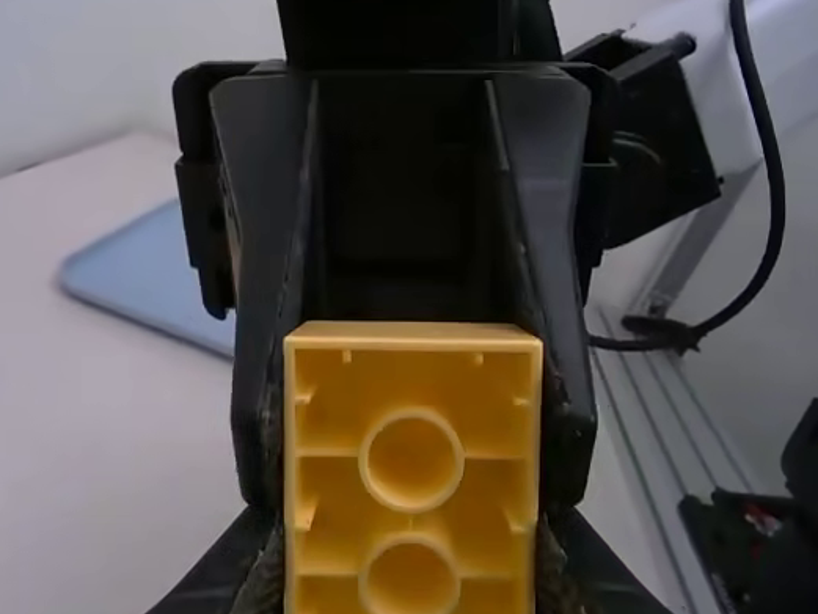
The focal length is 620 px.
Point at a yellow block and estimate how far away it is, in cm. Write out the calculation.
Location: (412, 420)
Opposite edges: (286, 489), (536, 489)
Span in the image = 536 - 286 = 250 px
Real span ≈ 3.1 cm
Distance = focal length × real span / span in the image = 620 × 3.1 / 250 = 7.7 cm
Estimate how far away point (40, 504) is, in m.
0.324
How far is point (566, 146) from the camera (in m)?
0.106
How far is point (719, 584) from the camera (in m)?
0.417
